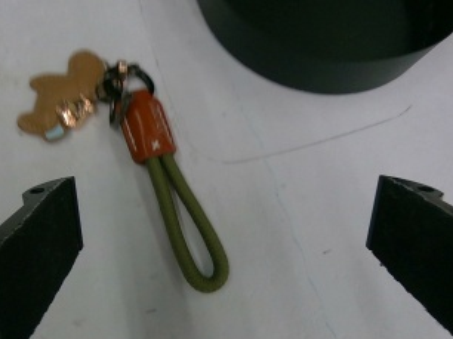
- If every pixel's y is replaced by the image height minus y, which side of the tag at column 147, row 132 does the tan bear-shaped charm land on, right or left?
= left
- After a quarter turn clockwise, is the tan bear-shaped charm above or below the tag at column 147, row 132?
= above
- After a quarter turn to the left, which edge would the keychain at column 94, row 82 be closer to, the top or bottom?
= bottom
